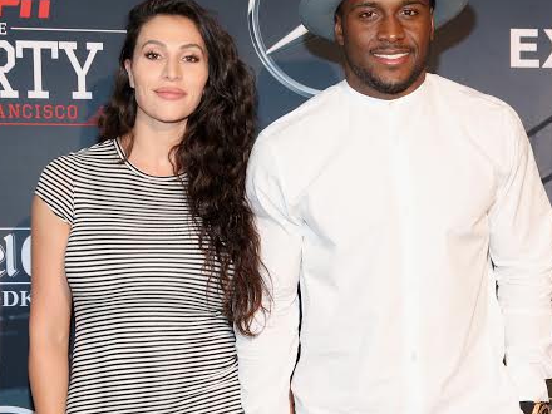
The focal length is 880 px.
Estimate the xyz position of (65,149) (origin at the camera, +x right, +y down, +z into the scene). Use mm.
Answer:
(-626, -170, 2640)

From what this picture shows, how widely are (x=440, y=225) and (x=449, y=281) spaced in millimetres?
122

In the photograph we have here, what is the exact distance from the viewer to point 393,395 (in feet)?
6.08

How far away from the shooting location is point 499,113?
6.50ft

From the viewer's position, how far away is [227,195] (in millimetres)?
2007

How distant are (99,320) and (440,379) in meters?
0.75

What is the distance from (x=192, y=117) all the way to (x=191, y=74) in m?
0.13

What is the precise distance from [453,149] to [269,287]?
0.51m

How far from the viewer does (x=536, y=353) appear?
1.93 metres

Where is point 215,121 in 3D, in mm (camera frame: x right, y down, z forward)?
(-144, -204, 2096)

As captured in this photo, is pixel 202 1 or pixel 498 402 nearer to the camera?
pixel 498 402

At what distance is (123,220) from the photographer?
1.94 metres

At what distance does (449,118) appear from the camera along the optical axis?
1959 millimetres

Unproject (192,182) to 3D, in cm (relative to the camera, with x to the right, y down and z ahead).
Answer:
(-19, -6, 202)

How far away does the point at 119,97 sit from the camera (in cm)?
216

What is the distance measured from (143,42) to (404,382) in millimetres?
958

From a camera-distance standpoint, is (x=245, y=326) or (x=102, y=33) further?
(x=102, y=33)

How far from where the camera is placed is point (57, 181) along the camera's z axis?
197 cm

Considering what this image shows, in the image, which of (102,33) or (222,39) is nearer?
(222,39)

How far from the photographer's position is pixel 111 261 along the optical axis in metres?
1.91

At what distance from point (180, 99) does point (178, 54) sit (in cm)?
10
